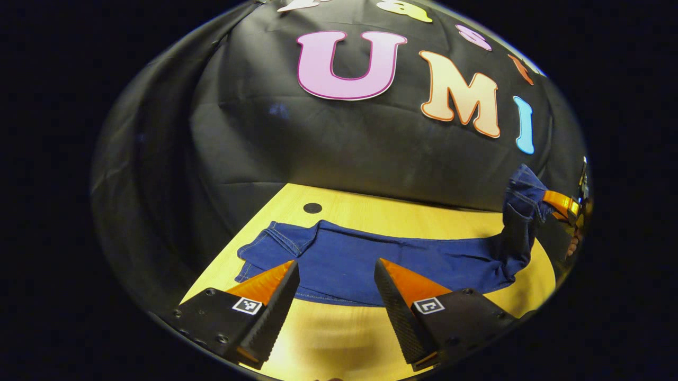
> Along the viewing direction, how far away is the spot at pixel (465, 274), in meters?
0.26
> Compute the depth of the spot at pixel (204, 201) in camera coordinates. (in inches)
21
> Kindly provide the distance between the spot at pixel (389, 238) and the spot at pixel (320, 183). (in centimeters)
31
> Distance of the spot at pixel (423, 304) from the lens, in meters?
0.06
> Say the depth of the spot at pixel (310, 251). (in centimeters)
32
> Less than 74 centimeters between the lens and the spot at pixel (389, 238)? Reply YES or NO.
YES
